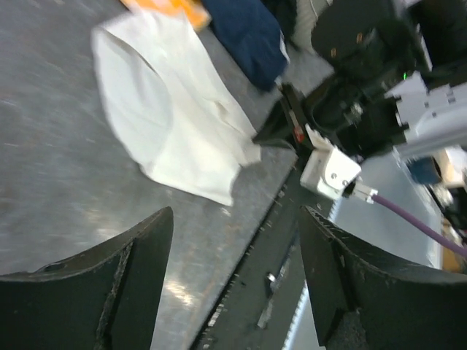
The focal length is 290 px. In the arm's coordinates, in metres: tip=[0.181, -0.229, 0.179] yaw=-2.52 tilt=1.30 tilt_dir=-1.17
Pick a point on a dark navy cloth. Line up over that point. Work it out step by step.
Dark navy cloth: pixel (244, 25)
Spot straight below the gripper: (125, 243)
Error right in the picture ≈ 0.133 m
Error up in the picture ≈ 0.346 m
Picture right, in the arm's axes = (cos(yaw), sin(yaw)) = (cos(-2.52), sin(-2.52)) = (-0.813, -0.582)
Picture up, in the arm's axes = (-sin(yaw), cos(yaw)) = (0.582, -0.813)
Move = error right × picture right + error up × picture up = 0.133 × (-0.813, -0.582) + 0.346 × (0.582, -0.813) = (0.093, -0.359) m
New position = tip + move = (0.181, -0.229) + (0.093, -0.359) = (0.274, -0.588) m
Length of the move = √(0.093² + (-0.359)²) = 0.371 m
Lined up already (within 0.02 m)? 0.371 ≥ 0.02, so no
